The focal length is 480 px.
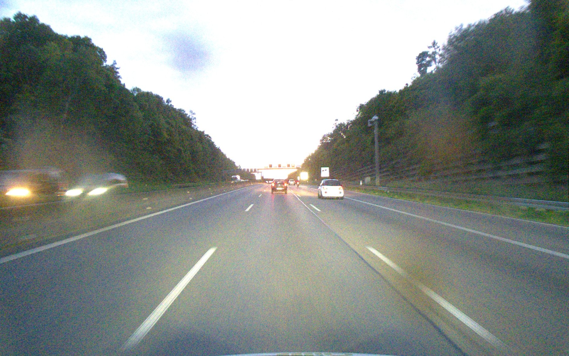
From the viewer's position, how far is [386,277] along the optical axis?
7.61 metres

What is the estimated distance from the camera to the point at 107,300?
6.03m

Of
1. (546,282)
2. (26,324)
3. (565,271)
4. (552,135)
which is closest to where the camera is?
(26,324)

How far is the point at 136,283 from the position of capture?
6998 millimetres

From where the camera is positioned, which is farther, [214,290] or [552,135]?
[552,135]

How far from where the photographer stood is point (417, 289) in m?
6.68

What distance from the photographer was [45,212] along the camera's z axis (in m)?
12.1

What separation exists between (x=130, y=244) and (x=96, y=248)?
0.91 m

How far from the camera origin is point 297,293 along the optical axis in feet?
20.8

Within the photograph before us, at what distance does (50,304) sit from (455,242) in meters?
9.00

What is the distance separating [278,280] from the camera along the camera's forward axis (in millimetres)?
7247

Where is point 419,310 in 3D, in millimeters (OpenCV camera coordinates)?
(1531, 1515, 5623)

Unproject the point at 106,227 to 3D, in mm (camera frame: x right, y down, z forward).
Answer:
(-5591, 1536, 14628)

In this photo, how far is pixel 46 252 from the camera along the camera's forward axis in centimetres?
983

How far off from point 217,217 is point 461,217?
971cm

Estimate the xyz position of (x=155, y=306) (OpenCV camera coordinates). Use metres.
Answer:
(-1.60, 1.50, 5.74)

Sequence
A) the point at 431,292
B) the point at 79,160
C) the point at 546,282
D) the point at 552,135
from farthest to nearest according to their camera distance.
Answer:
the point at 79,160 > the point at 552,135 > the point at 546,282 > the point at 431,292

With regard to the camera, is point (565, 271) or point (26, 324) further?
point (565, 271)

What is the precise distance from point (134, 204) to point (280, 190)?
90.9 feet

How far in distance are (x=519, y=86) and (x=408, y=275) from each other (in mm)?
28012

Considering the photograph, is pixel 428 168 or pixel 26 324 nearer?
pixel 26 324

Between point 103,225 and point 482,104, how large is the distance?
32798mm

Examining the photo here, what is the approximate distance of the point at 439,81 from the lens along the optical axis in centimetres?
5484
